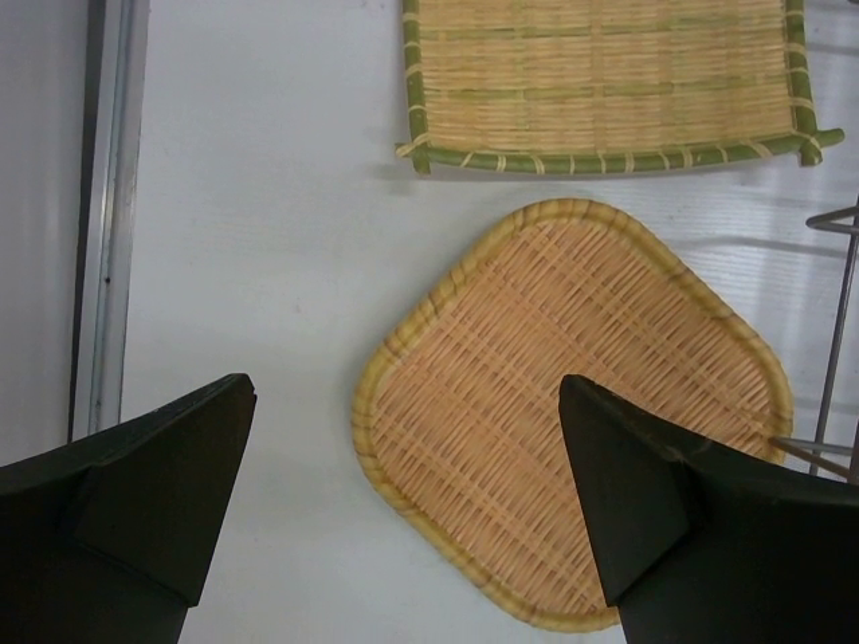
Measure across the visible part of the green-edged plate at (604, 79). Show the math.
True size ≈ 20.9 cm
Edges: (406, 89), (811, 89)
Size in the image = 811 - 406 = 405 px
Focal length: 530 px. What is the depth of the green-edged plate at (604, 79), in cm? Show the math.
Distance from the camera = focal length × true size / size in the image = 530 × 20.9 / 405 = 27.4 cm
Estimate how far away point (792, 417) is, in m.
0.270
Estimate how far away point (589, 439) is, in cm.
12.3
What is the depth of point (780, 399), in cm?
27.0
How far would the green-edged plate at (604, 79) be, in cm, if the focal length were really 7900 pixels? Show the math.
Distance from the camera = focal length × true size / size in the image = 7900 × 20.9 / 405 = 407.7 cm
